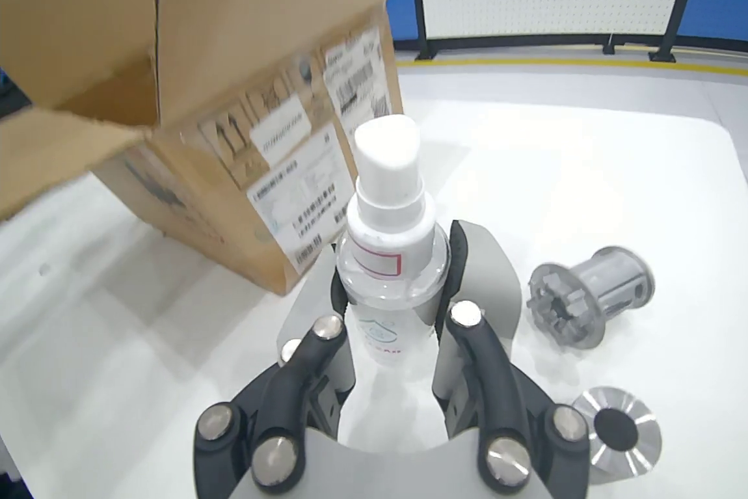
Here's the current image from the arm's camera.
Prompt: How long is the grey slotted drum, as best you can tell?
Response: I make the grey slotted drum about 0.079 m.

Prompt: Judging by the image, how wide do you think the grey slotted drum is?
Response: About 0.046 m, judging by the image.

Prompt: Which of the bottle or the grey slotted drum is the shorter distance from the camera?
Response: It looks like the bottle is nearer.

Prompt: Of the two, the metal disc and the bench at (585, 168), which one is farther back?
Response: The bench, I'd say.

